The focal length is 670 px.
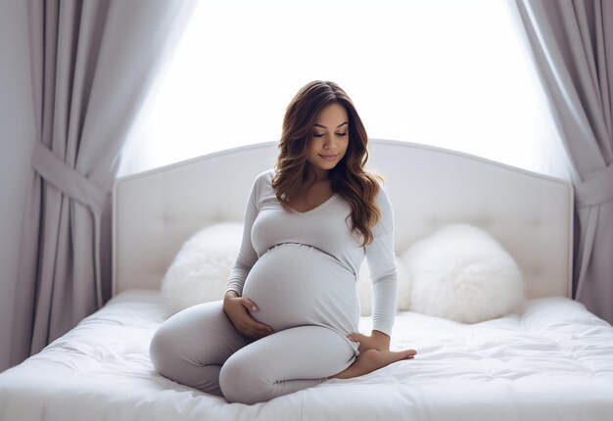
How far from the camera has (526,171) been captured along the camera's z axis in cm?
269

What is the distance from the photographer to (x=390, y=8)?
2.80 meters

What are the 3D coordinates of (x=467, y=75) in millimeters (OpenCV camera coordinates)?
(677, -566, 2826)

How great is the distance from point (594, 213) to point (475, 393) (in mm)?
1345

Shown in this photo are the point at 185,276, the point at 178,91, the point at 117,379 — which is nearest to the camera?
the point at 117,379

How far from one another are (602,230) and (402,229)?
771 millimetres

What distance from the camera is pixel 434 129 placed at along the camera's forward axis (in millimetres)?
2850

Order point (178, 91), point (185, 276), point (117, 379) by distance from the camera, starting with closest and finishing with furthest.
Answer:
point (117, 379), point (185, 276), point (178, 91)

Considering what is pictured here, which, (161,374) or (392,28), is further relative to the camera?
(392,28)

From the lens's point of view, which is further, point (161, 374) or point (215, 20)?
point (215, 20)

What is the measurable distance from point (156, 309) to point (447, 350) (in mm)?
1085

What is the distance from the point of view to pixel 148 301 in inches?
100

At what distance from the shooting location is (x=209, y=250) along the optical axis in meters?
2.48

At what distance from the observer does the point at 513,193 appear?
2682 mm

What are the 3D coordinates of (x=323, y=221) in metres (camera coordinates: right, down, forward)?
(0.05, 0.03, 1.80)

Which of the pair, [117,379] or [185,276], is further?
[185,276]

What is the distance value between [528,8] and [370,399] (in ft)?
5.74

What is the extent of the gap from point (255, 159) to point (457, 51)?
37.9 inches

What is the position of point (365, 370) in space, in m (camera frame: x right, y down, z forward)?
(0.15, 0.41, 1.74)

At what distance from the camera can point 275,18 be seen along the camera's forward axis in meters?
2.82

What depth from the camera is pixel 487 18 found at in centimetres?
279

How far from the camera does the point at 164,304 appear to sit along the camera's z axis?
2461mm

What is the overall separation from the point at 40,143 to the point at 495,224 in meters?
1.84
